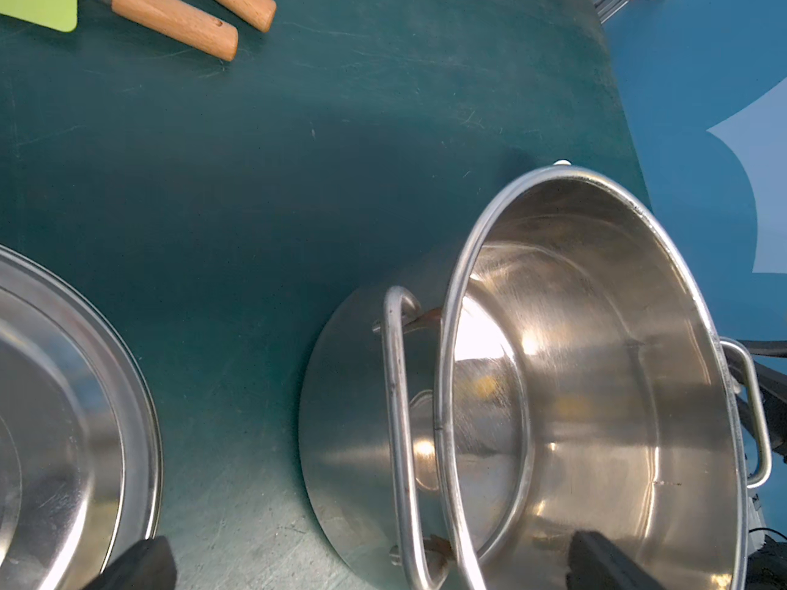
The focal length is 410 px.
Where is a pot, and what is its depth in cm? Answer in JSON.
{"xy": [531, 408], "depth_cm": 40.2}
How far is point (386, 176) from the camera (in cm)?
36.7
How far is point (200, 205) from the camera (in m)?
0.28
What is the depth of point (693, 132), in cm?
59.3
